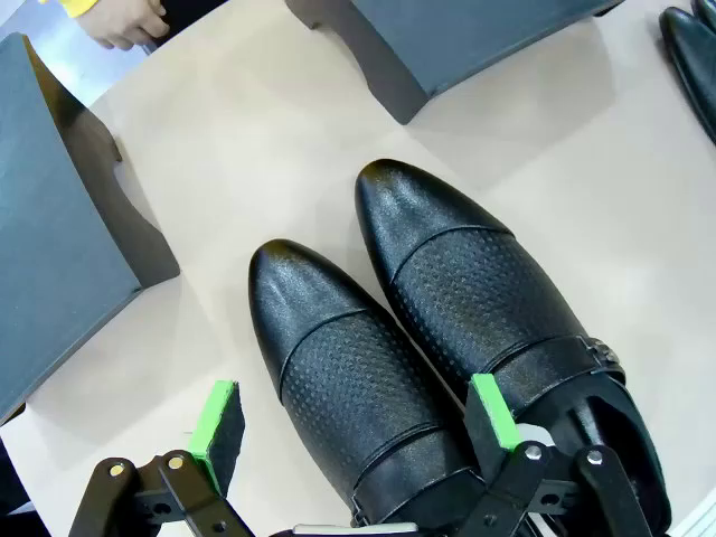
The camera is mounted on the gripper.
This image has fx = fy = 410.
- How far is it from the metal buckle seen at [604, 360] over to point [128, 420]?
[a] 44.8 centimetres
[b] 64.7 centimetres
[c] 31.0 centimetres
[d] 93.4 centimetres
- c
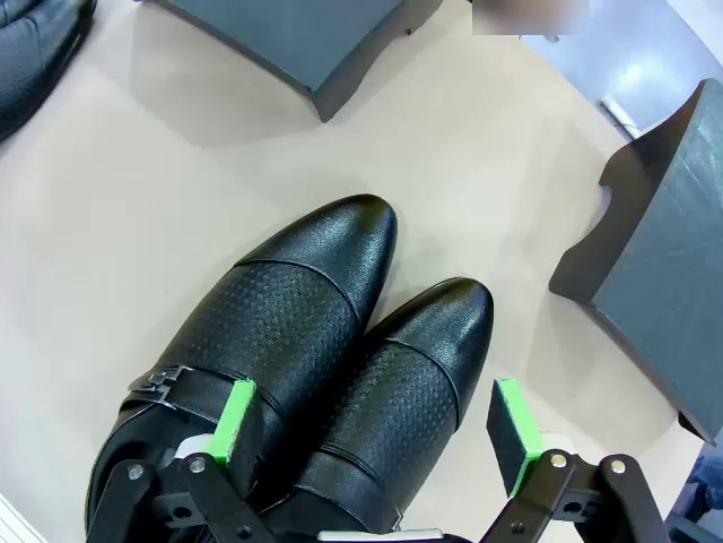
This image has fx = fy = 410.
- How far is it from the buckle seen at [159, 384] over to point [575, 134]?
[a] 36.6 centimetres
[b] 19.4 centimetres
- a
